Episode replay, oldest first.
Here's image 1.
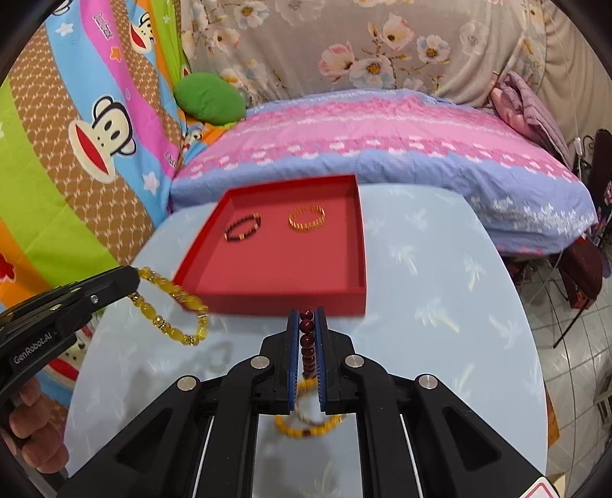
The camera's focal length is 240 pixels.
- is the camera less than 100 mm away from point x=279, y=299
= No.
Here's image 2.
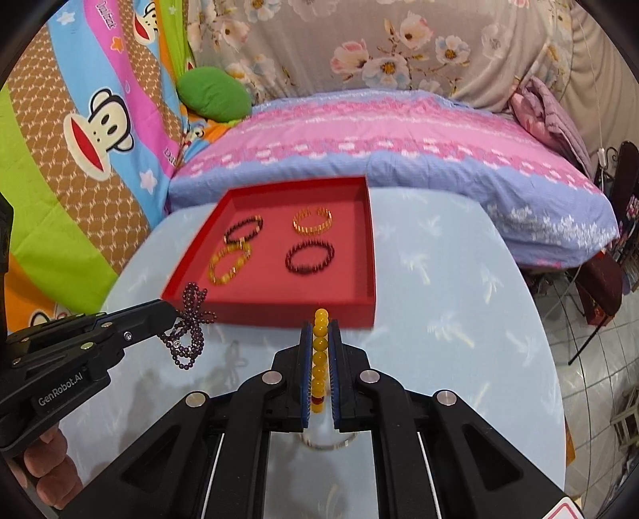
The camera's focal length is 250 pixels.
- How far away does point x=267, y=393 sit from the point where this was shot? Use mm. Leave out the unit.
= 70
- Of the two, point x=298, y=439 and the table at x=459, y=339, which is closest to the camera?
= point x=298, y=439
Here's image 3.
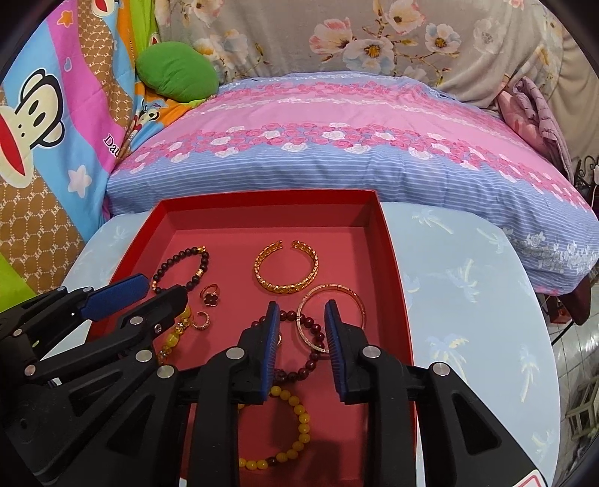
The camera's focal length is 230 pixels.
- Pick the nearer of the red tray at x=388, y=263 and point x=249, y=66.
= red tray at x=388, y=263
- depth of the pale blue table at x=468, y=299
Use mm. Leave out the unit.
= 173
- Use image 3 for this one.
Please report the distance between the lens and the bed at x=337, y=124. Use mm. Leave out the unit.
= 380
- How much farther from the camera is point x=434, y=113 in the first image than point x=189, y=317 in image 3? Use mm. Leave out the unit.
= 508
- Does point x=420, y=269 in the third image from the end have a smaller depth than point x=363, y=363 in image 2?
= No.
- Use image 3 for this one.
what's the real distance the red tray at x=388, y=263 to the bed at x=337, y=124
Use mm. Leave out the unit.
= 326
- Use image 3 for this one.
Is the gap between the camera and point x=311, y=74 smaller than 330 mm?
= No.
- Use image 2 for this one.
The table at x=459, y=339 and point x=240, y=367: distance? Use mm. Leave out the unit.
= 226
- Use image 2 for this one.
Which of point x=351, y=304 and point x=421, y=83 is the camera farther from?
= point x=421, y=83
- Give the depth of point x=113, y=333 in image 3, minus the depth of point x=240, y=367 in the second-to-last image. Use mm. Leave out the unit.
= -163
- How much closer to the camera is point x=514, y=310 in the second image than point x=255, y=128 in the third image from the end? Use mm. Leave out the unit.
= 542
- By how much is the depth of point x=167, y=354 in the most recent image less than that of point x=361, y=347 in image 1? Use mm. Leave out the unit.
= 66
